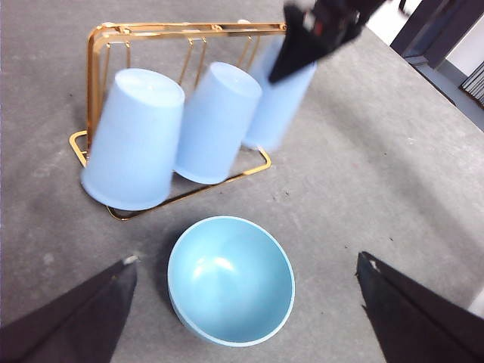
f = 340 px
The bowl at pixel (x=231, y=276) lies roughly 24.5 cm from the fingertips.
To grasp the cup at pixel (x=126, y=174), the jaws have to slide left.
The camera's distance to the cup at pixel (x=126, y=174) comes out to 29.8 cm.
